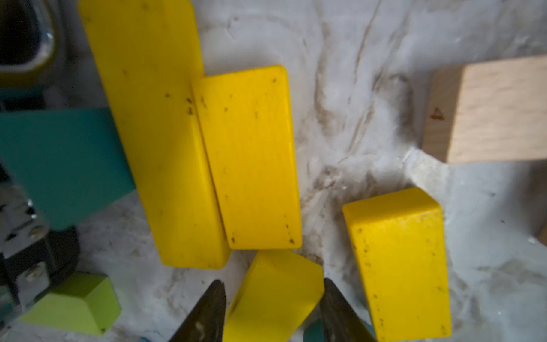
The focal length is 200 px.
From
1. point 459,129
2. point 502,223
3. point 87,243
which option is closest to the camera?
point 459,129

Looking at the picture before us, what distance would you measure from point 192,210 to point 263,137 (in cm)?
3.8

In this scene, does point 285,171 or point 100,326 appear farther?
point 100,326

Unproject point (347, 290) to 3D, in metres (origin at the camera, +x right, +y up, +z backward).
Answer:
(0.036, -0.054, -0.096)

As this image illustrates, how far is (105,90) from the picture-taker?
2.55 inches

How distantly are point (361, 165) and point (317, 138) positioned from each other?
0.019 meters

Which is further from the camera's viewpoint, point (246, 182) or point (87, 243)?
point (87, 243)

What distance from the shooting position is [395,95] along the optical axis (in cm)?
6.7

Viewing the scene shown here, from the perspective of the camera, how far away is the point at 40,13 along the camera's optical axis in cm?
6.6

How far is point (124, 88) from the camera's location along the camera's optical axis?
64mm

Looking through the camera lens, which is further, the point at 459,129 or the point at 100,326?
the point at 100,326

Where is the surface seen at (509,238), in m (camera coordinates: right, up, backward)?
(0.091, -0.024, -0.077)

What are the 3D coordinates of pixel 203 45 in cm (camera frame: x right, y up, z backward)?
(-2.4, 4.0, -7.0)

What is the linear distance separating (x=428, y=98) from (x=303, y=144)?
42 millimetres

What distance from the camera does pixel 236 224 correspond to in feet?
0.249

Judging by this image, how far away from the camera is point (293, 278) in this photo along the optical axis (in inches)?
3.15

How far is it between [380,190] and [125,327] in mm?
179

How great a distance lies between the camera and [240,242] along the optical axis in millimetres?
79

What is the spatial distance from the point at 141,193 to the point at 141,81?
0.124 ft

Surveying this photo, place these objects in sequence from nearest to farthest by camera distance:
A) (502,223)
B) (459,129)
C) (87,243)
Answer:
(459,129) → (502,223) → (87,243)

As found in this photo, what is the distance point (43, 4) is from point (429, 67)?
0.124 meters

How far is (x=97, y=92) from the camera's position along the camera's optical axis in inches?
3.18

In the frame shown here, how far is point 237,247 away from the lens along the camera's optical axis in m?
0.080
